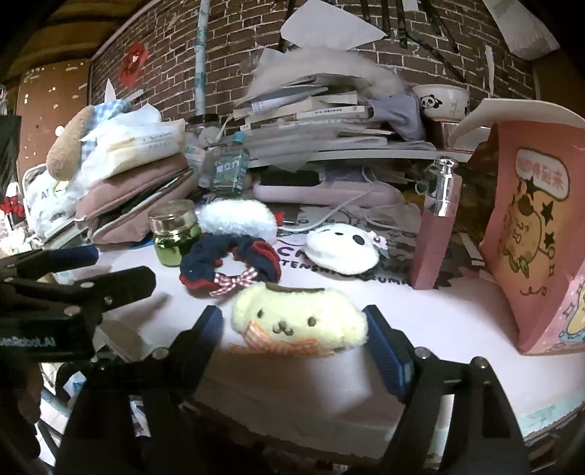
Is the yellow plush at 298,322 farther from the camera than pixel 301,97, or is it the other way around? pixel 301,97
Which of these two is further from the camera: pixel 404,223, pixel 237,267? pixel 404,223
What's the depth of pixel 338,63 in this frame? 0.349m
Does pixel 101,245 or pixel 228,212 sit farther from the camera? pixel 101,245
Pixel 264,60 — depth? 0.452m
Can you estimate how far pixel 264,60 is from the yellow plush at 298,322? 0.657m
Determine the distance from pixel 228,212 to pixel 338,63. 0.430m
